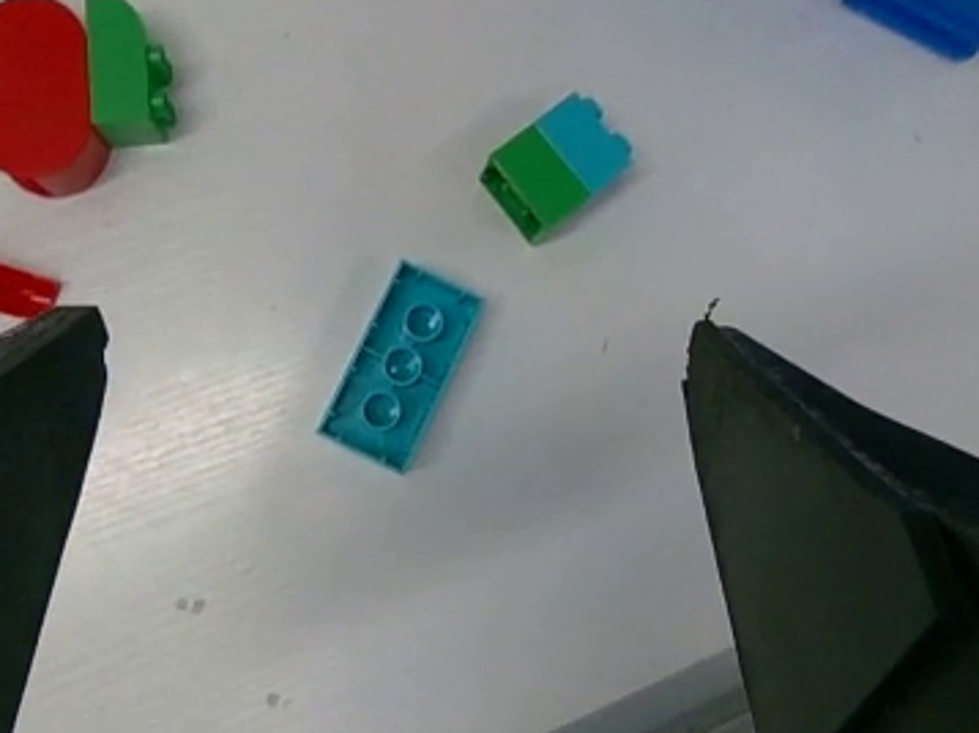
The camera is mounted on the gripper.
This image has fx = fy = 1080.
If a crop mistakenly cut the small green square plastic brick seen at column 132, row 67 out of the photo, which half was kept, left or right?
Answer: right
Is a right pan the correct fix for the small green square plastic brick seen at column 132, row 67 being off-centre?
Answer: no
